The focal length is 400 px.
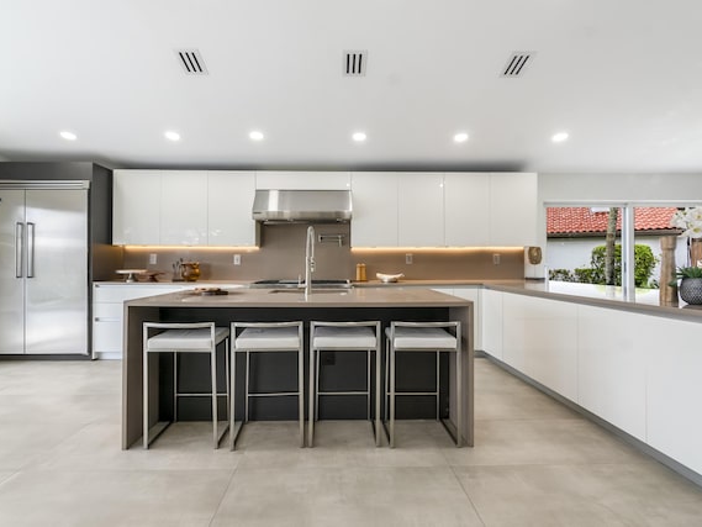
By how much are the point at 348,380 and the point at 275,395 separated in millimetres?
499

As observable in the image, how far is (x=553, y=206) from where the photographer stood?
535 centimetres

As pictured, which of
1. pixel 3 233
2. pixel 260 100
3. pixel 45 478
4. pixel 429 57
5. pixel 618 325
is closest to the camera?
pixel 45 478

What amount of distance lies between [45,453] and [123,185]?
10.9 ft

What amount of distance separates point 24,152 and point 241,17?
12.4ft

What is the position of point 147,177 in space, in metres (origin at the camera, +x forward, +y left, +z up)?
(4.73, 2.43, 1.03)

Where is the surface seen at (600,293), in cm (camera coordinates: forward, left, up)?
(278, -172, -21)

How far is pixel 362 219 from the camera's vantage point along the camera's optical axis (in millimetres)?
4818

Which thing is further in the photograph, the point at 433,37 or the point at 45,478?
the point at 433,37

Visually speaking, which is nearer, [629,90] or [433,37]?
[433,37]

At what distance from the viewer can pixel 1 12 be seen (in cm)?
245

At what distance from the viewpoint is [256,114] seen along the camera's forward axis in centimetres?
370

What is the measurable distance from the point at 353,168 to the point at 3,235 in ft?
13.2

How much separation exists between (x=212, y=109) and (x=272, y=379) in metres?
2.46

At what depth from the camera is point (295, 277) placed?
17.0 ft

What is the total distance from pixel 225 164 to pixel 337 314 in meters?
3.12

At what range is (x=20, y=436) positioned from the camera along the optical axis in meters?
2.44

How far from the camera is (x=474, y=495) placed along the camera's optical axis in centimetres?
181

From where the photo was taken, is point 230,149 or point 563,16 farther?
point 230,149

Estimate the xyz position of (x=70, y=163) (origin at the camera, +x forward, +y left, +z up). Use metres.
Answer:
(4.37, 3.10, 1.10)

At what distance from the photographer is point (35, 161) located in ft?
15.8

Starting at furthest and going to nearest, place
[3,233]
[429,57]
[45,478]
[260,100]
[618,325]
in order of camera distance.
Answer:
[3,233] → [260,100] → [429,57] → [618,325] → [45,478]

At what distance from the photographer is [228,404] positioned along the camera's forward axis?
8.55 feet
